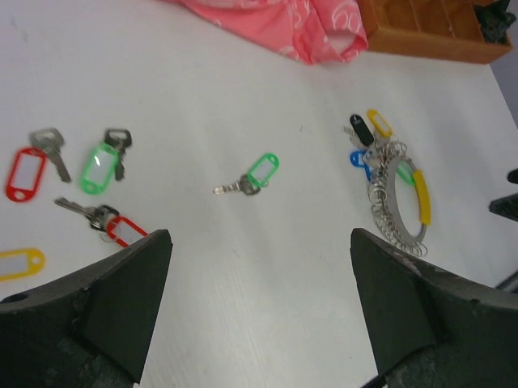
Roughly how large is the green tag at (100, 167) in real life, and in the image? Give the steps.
Real size ≈ 4.7 cm
Endpoints: (88, 192), (111, 146)
Size in pixels = √((111 − 88)² + (192 − 146)²) = 51 px
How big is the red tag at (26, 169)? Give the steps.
Real size ≈ 4.7 cm
Endpoints: (17, 201), (33, 148)
Size in pixels = √((33 − 17)² + (201 − 148)²) = 55 px
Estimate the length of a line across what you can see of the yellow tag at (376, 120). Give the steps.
Real size ≈ 4.9 cm
Endpoints: (368, 110), (390, 136)
Size in pixels = √((390 − 368)² + (136 − 110)²) = 34 px
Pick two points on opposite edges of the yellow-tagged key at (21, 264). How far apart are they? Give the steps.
Real size ≈ 2.1 cm
Endpoints: (19, 250), (23, 276)
Size in pixels = √((23 − 19)² + (276 − 250)²) = 26 px
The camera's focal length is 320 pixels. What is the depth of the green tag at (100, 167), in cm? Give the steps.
Depth = focal length × real size / size in pixels = 320 × 4.7 / 51 = 29.5 cm
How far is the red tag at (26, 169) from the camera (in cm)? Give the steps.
Depth = focal length × real size / size in pixels = 320 × 4.7 / 55 = 27.3 cm
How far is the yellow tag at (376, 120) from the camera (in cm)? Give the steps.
Depth = focal length × real size / size in pixels = 320 × 4.9 / 34 = 46.1 cm
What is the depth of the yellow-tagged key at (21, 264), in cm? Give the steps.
Depth = focal length × real size / size in pixels = 320 × 2.1 / 26 = 25.8 cm
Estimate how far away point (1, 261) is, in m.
0.24
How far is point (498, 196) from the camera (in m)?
0.54
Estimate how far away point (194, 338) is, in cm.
28.9
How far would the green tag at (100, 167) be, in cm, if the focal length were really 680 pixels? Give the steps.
Depth = focal length × real size / size in pixels = 680 × 4.7 / 51 = 62.7 cm
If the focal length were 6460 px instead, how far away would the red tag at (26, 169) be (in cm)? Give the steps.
Depth = focal length × real size / size in pixels = 6460 × 4.7 / 55 = 552.0 cm
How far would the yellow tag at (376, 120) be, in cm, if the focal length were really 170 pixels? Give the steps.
Depth = focal length × real size / size in pixels = 170 × 4.9 / 34 = 24.5 cm
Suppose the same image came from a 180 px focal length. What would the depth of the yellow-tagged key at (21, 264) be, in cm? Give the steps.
Depth = focal length × real size / size in pixels = 180 × 2.1 / 26 = 14.5 cm
